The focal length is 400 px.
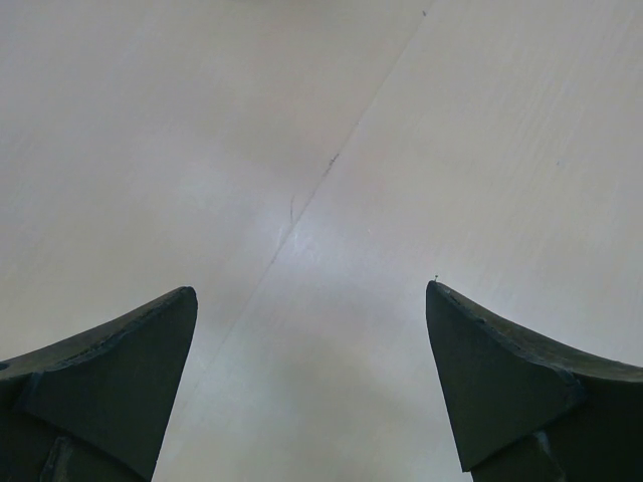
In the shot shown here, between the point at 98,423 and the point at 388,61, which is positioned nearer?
the point at 98,423

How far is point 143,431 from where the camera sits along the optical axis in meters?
0.106

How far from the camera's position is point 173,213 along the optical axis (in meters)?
0.283

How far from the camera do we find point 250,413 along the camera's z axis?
0.250 meters

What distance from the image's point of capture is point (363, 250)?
0.878ft

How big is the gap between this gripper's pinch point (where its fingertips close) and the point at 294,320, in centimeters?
11.7

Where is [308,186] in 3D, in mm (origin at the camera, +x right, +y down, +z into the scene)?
(-10, -41, 280)

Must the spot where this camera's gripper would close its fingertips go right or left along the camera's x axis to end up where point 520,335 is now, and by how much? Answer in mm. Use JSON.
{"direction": "right", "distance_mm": 52}

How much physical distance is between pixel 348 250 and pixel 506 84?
0.553ft

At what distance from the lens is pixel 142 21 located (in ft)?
1.054

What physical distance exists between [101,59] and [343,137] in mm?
207

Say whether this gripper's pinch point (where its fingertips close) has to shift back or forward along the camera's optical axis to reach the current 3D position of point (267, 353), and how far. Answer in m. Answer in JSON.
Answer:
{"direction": "forward", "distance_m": 0.108}

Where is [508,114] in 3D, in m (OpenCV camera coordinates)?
(0.132, -0.092, 0.281)

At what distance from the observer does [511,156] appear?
27.4 centimetres

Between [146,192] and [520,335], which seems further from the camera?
[146,192]

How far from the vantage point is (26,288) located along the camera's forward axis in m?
0.278

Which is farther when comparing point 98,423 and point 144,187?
point 144,187

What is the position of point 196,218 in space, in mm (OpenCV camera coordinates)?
(-90, -18, 281)

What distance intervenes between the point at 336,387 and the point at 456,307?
154 mm

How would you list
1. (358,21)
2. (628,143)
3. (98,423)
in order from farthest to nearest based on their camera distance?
1. (358,21)
2. (628,143)
3. (98,423)

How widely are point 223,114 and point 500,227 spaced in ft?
0.703

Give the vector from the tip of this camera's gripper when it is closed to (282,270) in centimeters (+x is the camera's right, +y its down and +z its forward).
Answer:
(-2.2, -0.1, 11.9)

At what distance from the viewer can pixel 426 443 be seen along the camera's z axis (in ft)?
0.785

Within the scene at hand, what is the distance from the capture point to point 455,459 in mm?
236

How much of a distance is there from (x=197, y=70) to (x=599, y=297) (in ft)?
1.073

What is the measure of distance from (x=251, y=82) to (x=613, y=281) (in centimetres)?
28.6

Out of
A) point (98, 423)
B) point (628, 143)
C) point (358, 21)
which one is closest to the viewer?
point (98, 423)
